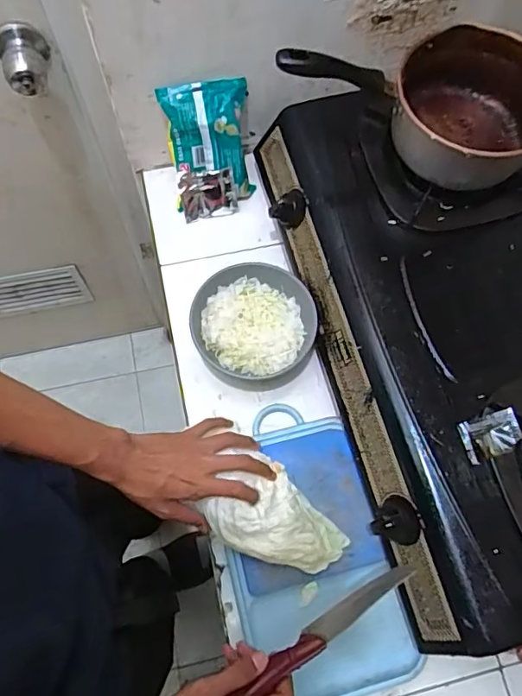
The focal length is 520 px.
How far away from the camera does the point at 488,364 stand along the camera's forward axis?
1.992ft

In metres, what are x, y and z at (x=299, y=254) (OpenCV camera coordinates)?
(0.052, -0.128, 0.711)

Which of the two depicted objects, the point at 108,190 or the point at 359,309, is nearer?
the point at 359,309

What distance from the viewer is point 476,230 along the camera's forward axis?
2.164 feet

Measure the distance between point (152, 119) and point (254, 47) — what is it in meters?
0.18

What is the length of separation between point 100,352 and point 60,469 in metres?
1.10

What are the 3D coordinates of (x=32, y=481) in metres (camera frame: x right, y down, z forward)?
(-0.199, 0.116, 0.454)

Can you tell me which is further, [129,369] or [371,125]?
[129,369]

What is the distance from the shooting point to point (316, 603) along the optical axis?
23.91 inches

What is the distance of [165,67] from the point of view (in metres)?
0.68

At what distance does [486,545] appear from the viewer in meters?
0.53

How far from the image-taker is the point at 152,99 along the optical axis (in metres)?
0.72

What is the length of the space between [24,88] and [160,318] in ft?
3.03

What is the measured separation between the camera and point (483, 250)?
651mm

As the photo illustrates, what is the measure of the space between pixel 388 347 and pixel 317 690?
39.2 cm

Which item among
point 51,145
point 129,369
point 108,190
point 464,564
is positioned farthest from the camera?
point 129,369

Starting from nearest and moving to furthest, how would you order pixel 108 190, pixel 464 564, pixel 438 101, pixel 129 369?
1. pixel 464 564
2. pixel 438 101
3. pixel 108 190
4. pixel 129 369

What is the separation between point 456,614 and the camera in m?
0.53

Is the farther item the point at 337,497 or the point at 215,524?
the point at 337,497

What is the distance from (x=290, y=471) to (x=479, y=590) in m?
0.24

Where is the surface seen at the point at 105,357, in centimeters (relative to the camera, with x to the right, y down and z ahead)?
(-46.1, 2.9, 154.4)

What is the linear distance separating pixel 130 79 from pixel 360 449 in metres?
0.55

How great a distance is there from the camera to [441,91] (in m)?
0.68
